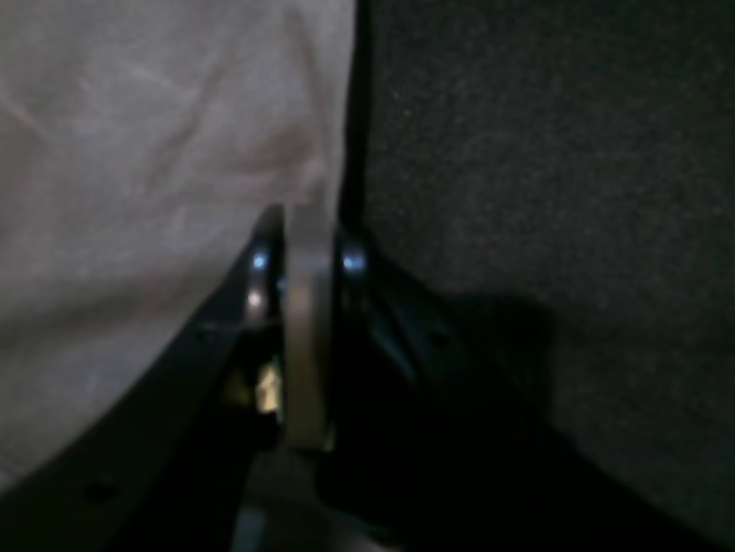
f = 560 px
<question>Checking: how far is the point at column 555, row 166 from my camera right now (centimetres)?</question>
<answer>about 12.8 centimetres</answer>
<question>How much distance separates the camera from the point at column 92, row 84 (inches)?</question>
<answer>about 5.5 inches</answer>
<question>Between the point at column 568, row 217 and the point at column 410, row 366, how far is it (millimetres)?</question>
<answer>about 65 millimetres</answer>
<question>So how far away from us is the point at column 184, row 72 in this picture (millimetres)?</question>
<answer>about 137 millimetres</answer>
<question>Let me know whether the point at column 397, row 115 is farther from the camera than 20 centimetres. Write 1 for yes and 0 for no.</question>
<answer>0</answer>
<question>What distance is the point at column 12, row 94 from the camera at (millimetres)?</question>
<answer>about 140 millimetres</answer>
